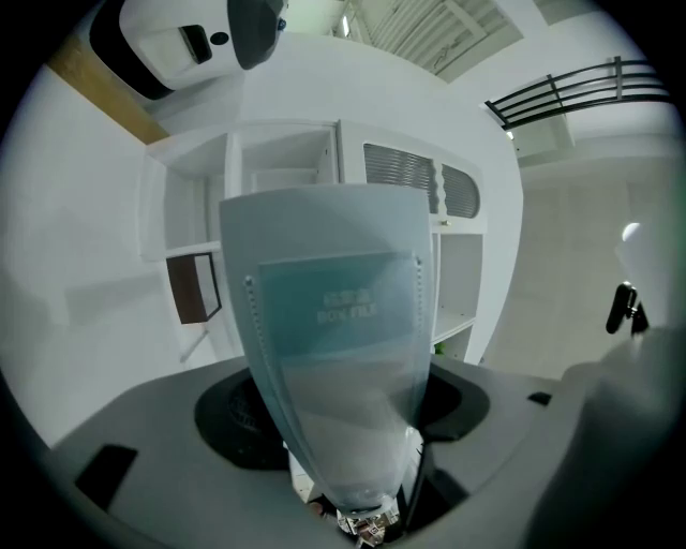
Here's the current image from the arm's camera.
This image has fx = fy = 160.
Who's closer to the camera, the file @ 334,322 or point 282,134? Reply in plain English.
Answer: It's the file @ 334,322.
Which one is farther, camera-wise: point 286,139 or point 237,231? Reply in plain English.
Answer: Point 286,139 is further.
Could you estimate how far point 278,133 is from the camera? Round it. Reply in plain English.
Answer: About 30 centimetres.
